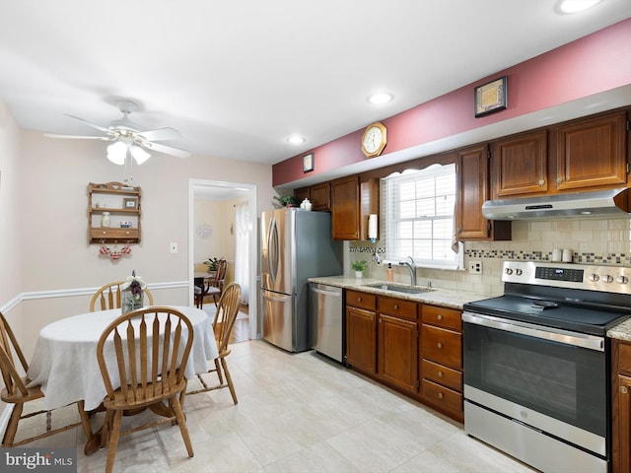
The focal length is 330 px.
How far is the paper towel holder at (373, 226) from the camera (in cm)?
367.9
